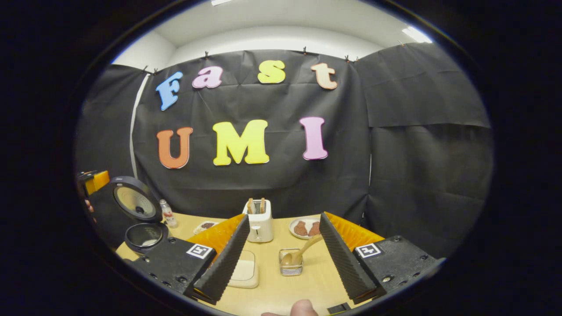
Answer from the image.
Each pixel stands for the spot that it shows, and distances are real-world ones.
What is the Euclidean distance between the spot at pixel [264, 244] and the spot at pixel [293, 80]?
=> Around 119.3 cm, point to point.
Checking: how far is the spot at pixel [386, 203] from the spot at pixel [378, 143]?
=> Around 50.6 cm, point to point.
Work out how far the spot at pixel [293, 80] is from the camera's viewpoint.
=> Depth: 91.0 cm.
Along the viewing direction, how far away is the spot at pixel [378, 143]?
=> The camera is 88.4 cm from the spot at pixel [378, 143].
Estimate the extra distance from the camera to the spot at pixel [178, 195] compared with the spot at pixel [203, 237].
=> 69.4 cm, approximately.
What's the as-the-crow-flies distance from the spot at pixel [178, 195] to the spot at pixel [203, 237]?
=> That's roughly 98.6 cm.
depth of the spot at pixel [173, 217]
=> I'd estimate 54.9 cm.
